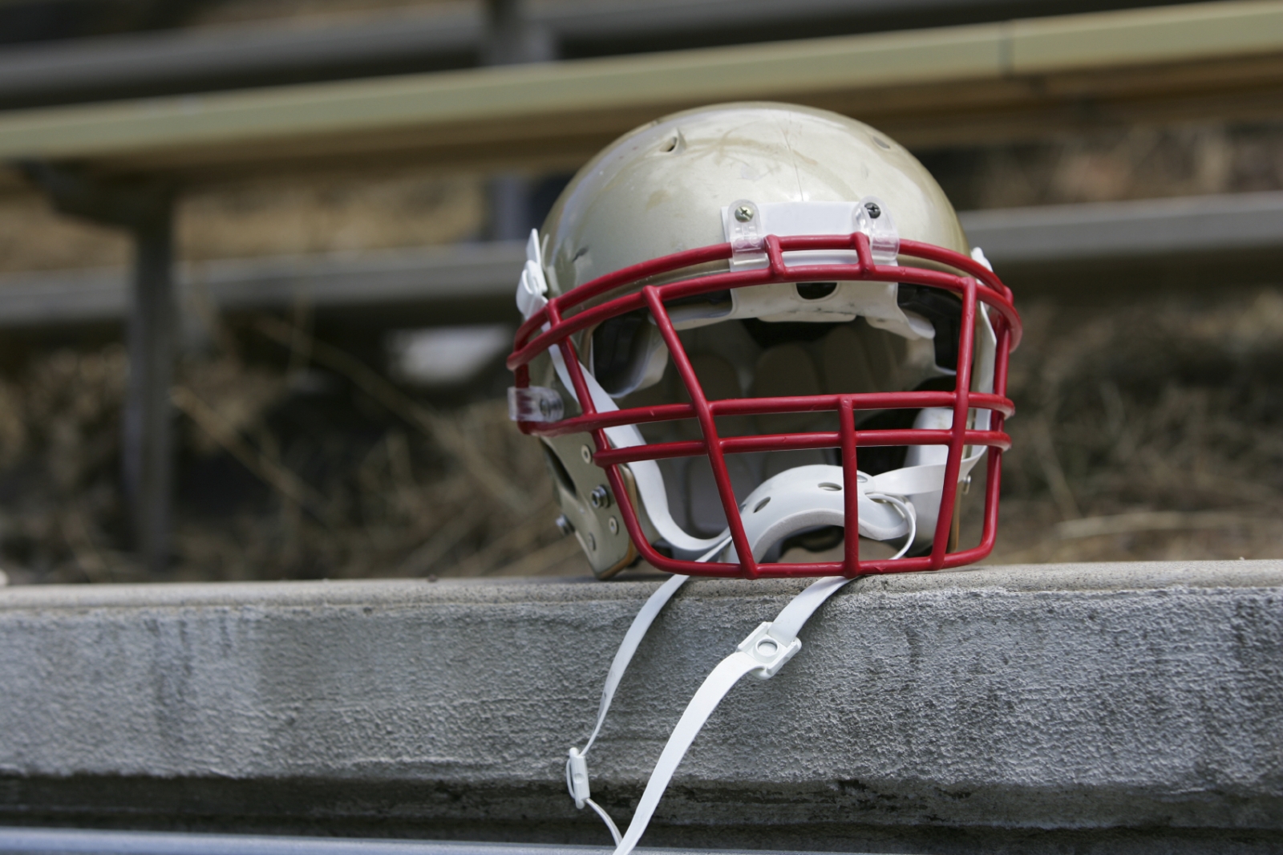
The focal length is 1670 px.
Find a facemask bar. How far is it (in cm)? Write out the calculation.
Position in the image: (843, 406)
Opposite edges: (508, 363), (1009, 414)
Size in the image = sqrt((1009 - 508)**2 + (414 - 363)**2) = 504 px
Actual size ~ 24.3 cm
Distance from the camera = focal length * actual size / size in the image = 1670 * 24.3 / 504 = 80.5 cm
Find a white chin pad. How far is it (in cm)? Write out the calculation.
Position in the image: (810, 508)
Opposite edges: (741, 511), (898, 511)
Size in the image = 898 - 741 = 157 px
Actual size ~ 7.6 cm
Distance from the camera = focal length * actual size / size in the image = 1670 * 7.6 / 157 = 80.8 cm
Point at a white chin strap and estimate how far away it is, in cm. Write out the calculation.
Position in the image: (758, 643)
Opposite edges: (593, 809), (839, 466)
Size in the image = sqrt((839 - 593)**2 + (809 - 466)**2) = 422 px
Actual size ~ 19.3 cm
Distance from the camera = focal length * actual size / size in the image = 1670 * 19.3 / 422 = 76.4 cm
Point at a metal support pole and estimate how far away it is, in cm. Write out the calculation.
Position in the image: (141, 339)
Opposite edges: (119, 181), (164, 570)
Size in the image = sqrt((164 - 119)**2 + (570 - 181)**2) = 392 px
Actual size ~ 36.4 cm
Distance from the camera = focal length * actual size / size in the image = 1670 * 36.4 / 392 = 155.1 cm
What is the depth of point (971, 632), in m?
0.756
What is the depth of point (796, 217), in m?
0.824
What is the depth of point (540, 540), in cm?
154.4
